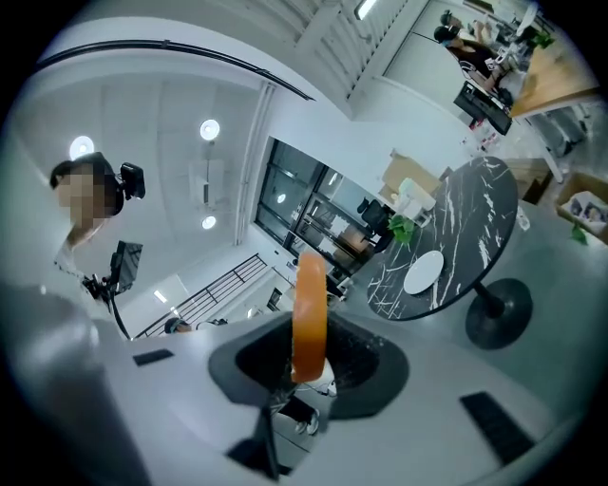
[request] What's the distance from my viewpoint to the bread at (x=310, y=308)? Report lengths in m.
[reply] 0.09 m
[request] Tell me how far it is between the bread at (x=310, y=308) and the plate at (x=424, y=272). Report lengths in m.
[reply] 0.44 m
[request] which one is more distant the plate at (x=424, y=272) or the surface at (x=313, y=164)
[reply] The surface at (x=313, y=164)
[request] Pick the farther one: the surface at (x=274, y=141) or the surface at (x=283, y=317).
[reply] The surface at (x=274, y=141)
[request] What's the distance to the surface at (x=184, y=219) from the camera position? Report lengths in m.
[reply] 3.77 m
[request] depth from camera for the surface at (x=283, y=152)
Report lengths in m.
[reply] 4.09 m
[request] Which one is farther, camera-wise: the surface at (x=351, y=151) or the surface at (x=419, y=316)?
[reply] The surface at (x=351, y=151)
